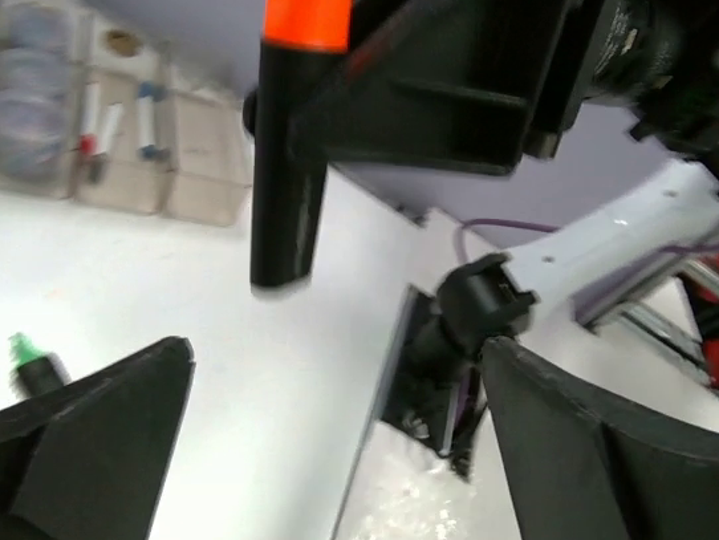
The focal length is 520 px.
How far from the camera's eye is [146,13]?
72.1 centimetres

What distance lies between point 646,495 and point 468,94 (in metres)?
0.13

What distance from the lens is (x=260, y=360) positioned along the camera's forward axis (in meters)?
0.47

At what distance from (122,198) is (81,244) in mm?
61

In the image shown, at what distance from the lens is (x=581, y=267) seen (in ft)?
1.51

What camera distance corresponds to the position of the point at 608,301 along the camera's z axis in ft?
2.48

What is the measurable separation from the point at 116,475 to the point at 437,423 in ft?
1.47

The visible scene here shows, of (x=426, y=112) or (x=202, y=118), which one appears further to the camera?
(x=202, y=118)

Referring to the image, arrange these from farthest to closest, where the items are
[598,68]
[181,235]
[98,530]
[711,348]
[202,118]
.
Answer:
[711,348]
[202,118]
[181,235]
[598,68]
[98,530]

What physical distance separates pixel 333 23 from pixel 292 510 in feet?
1.18

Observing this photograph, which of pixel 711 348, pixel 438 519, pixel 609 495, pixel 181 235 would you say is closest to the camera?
pixel 609 495

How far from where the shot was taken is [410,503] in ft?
1.47

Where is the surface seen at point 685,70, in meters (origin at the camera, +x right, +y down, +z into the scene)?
(0.153, -0.093, 0.246)

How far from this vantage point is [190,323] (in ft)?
1.48

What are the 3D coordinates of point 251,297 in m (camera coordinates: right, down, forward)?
(-0.106, 0.027, 0.506)

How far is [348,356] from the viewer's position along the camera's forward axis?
1.709 feet

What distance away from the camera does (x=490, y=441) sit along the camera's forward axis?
54.9 cm

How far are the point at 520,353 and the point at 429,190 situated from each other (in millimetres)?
666

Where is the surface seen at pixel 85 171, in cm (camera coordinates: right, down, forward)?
(-24.0, -8.6, 45.2)

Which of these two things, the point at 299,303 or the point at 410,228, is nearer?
the point at 299,303

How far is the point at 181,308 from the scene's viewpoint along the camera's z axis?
1.500ft

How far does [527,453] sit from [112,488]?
3.41 inches

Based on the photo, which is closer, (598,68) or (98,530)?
(98,530)
